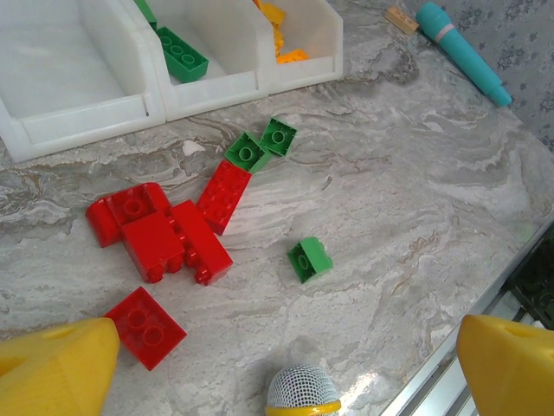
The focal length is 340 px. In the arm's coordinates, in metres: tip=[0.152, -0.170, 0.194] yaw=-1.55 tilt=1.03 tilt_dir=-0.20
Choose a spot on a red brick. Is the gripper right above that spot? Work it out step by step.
Red brick: at (144, 327)
Where the gripper would land: (198, 384)
Offset right in the picture ~ -0.042 m
Offset up in the picture ~ 0.033 m
Picture right, in the arm's axes = (cos(yaw), sin(yaw)) = (cos(-1.55), sin(-1.55)) = (0.021, -1.000)
Picture up, in the arm's axes = (-sin(yaw), cos(yaw)) = (1.000, 0.021)
Move = offset right * picture right + offset up * picture up = -0.042 * (0.021, -1.000) + 0.033 * (1.000, 0.021) = (0.032, 0.043) m
Goal = tip + move = (0.152, -0.170) + (0.032, 0.043) = (0.184, -0.127) m
Distance to move = sqrt(0.032**2 + 0.043**2) = 0.054 m
Lined up (within 0.02 m)? 0.054 >= 0.02, so no
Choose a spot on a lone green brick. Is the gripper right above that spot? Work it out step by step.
Lone green brick: at (308, 257)
Where the gripper would land: (198, 384)
Offset right in the picture ~ 0.076 m
Offset up in the picture ~ 0.097 m
Picture right, in the arm's axes = (cos(yaw), sin(yaw)) = (cos(-1.55), sin(-1.55)) = (0.021, -1.000)
Picture up, in the arm's axes = (-sin(yaw), cos(yaw)) = (1.000, 0.021)
Move = offset right * picture right + offset up * picture up = 0.076 * (0.021, -1.000) + 0.097 * (1.000, 0.021) = (0.099, -0.074) m
Goal = tip + move = (0.152, -0.170) + (0.099, -0.074) = (0.251, -0.244) m
Distance to move = sqrt(0.099**2 + (-0.074)**2) = 0.124 m
Lined up (within 0.02 m)? 0.124 >= 0.02, so no
